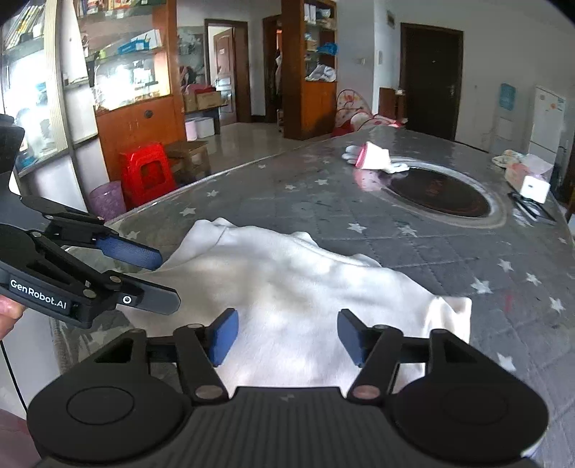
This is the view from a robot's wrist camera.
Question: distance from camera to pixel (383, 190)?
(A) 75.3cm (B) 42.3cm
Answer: B

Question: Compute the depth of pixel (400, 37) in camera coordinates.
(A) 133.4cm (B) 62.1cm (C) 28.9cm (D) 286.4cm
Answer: D

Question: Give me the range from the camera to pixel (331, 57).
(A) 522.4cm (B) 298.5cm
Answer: B

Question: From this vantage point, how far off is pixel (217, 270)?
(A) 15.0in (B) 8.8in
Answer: B

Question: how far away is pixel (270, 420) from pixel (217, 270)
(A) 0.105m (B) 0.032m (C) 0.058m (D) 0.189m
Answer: D

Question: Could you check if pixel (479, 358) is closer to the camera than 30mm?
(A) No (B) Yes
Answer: A

